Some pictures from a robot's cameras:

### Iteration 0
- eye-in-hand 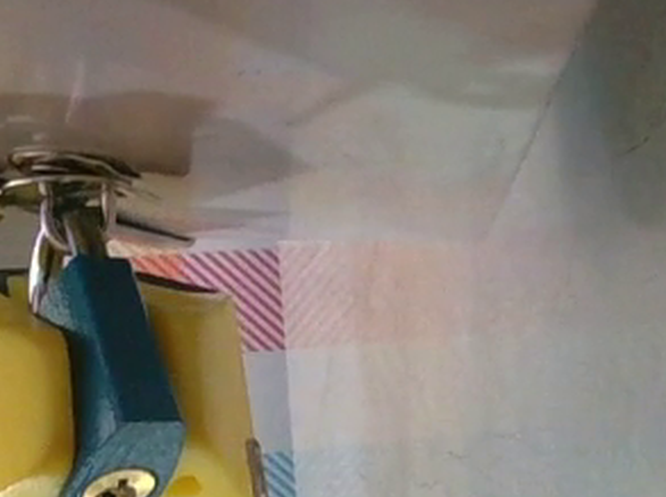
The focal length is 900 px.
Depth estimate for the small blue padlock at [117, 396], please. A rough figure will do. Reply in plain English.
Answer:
86 mm from the camera.
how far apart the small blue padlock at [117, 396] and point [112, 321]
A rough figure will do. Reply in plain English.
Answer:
Close to 9 mm.
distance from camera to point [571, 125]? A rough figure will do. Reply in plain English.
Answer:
218 mm from the camera.

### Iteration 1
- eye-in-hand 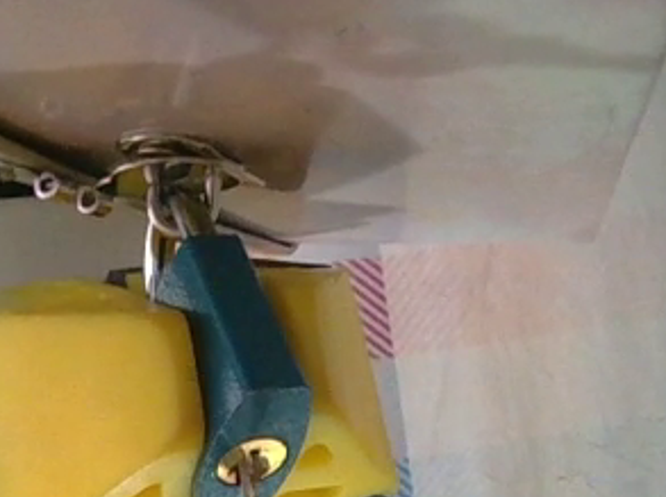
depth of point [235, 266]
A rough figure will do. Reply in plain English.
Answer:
That's 99 mm.
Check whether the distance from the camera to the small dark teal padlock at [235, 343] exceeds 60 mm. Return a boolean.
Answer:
true
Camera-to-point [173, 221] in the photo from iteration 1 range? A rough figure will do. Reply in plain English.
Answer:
Maybe 112 mm.

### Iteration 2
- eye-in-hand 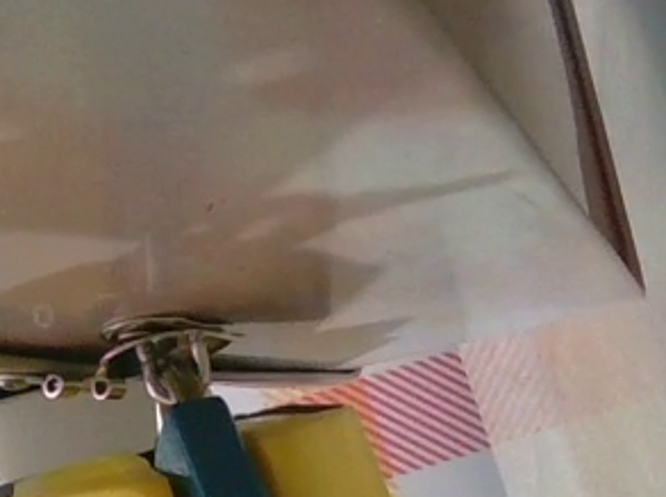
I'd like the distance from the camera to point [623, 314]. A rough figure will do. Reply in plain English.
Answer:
It's about 294 mm away.
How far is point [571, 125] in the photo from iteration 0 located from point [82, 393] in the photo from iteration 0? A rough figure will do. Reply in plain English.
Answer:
Just about 158 mm.
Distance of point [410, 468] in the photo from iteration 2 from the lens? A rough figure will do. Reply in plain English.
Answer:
734 mm, roughly.
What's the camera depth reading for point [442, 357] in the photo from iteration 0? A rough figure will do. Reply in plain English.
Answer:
The depth is 317 mm.
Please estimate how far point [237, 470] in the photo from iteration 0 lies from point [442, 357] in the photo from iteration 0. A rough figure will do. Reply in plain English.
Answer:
approx 217 mm
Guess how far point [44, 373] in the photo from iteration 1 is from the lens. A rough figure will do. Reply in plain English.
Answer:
98 mm.
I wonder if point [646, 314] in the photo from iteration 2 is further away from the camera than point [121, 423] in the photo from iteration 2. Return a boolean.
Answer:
true
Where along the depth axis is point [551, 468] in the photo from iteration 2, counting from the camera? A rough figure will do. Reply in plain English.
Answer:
The depth is 477 mm.
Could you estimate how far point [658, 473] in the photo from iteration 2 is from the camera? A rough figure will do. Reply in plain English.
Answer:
The camera is 306 mm from point [658, 473] in the photo from iteration 2.
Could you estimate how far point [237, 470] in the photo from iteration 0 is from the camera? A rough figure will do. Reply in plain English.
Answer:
Roughly 107 mm.
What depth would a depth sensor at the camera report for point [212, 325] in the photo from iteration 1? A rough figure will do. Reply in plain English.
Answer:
About 93 mm.
